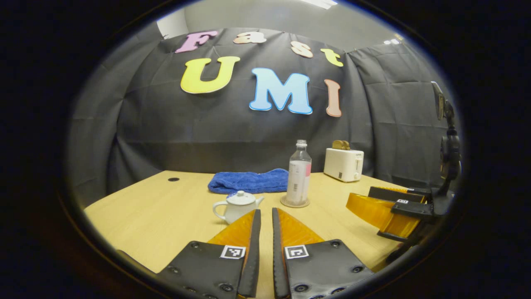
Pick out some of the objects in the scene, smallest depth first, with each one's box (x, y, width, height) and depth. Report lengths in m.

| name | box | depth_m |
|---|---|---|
| white teapot | [213, 191, 51, 33] | 0.230 |
| clear plastic bottle | [283, 140, 29, 67] | 0.342 |
| blue towel | [208, 169, 80, 25] | 0.530 |
| white toaster | [324, 148, 40, 34] | 0.549 |
| yellow letter U | [181, 56, 59, 37] | 0.578 |
| blue letter M | [249, 68, 63, 46] | 0.708 |

